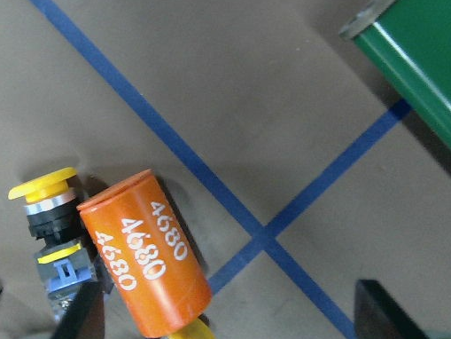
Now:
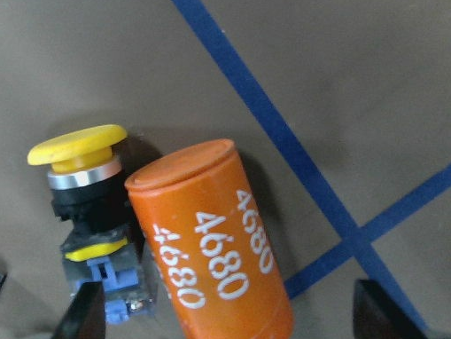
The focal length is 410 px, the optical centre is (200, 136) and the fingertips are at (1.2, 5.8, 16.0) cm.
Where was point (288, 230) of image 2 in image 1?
[210, 233]
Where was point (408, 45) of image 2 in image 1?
[275, 89]
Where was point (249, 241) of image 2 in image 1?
[164, 237]
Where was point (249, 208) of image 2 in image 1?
[163, 214]
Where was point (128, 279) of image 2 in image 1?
[84, 275]
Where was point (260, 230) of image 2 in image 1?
[173, 230]
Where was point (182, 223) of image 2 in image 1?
[113, 227]
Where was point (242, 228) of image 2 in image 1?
[157, 228]
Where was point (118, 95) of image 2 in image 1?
[72, 146]
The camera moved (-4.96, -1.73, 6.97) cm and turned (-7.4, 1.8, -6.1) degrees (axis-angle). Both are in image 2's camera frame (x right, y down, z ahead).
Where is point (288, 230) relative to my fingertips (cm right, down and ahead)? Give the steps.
In image 1: (210, 233)
Lens distortion: small
Corrected for the turn = (210, 233) rotated by (7.4, -1.8, 6.1) degrees = (190, 178)
Disparity in x = 190 - 288 = -98 px
Pixels from centre = 190 - 200 = -10 px
Depth = (focal length * move right - pixels from centre * move ahead) / disparity = (410 * (-4.96) - (-10) * 6.97) / (-98) = (-2033.6 - (-69.7)) / (-98) = -1963.9 / (-98) = 20.0 cm
Right of the camera = (x - centre x) * depth / focal length = (288 - 200) * 20.0 / 410 = 4.3 cm
Down from the camera = (y - centre y) * depth / focal length = (230 - 136) * 20.0 / 410 = 4.6 cm
Offset = (right, down, depth) - fingertips = (4.3, 4.6, 20.0) - (1.2, 5.8, 16.0) = (3.1, -1.2, 4.0) cm
Would closing now pinch that exact spot? no
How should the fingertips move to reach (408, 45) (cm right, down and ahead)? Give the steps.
In image 1: (275, 89)
Lens distortion: small
Corrected for the turn = (275, 89) rotated by (7.4, -1.8, 6.1) degrees = (271, 43)
Disparity in x = 271 - 408 = -137 px
Pixels from centre = 271 - 200 = 71 px
Depth = (focal length * move right - pixels from centre * move ahead) / disparity = (410 * (-4.96) - 71 * 6.97) / (-137) = (-2033.6 - 494.87) / (-137) = -2528.47 / (-137) = 18.5 cm
Right of the camera = (x - centre x) * depth / focal length = (408 - 200) * 18.5 / 410 = 9.4 cm
Down from the camera = (y - centre y) * depth / focal length = (45 - 136) * 18.5 / 410 = -4.1 cm
Offset = (right, down, depth) - fingertips = (9.4, -4.1, 18.5) - (1.2, 5.8, 16.0) = (8.2, -9.9, 2.5) cm
Would closing now pinch that exact spot? no
